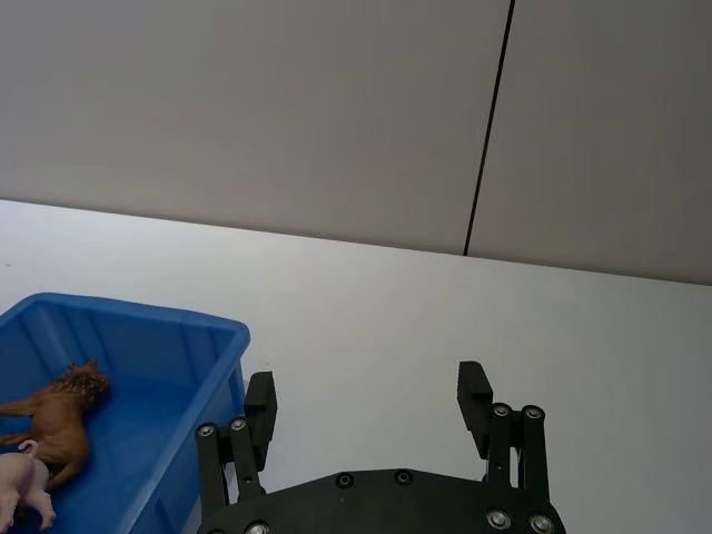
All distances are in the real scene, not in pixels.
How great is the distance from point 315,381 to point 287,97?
301 millimetres

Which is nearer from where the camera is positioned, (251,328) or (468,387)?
(468,387)

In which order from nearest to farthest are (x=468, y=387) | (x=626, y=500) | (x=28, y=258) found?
(x=468, y=387) < (x=626, y=500) < (x=28, y=258)

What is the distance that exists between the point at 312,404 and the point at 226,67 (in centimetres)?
36.0

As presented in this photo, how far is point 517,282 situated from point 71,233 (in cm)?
53.8

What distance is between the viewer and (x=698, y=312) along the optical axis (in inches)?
17.66

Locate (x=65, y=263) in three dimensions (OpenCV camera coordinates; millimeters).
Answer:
(-324, -5, 487)

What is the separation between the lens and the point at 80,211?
584 mm

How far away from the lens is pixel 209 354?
12.64 inches

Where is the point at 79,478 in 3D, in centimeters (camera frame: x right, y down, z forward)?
(-17.9, 13.8, 28.4)

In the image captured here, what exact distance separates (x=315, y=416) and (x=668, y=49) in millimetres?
434

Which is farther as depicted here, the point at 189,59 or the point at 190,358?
the point at 189,59

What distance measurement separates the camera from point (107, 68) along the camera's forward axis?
48.8 centimetres

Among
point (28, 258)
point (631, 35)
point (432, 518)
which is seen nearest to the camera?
point (432, 518)

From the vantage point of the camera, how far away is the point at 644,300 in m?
0.460

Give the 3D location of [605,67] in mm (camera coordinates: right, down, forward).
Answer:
(231, -184, 398)

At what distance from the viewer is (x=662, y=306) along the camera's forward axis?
454 millimetres

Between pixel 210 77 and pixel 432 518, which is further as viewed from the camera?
pixel 210 77

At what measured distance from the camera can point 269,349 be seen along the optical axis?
0.389 meters

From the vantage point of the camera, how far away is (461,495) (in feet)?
0.350

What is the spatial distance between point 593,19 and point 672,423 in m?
0.343

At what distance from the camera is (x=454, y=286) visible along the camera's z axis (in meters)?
0.473

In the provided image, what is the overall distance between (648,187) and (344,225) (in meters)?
0.331
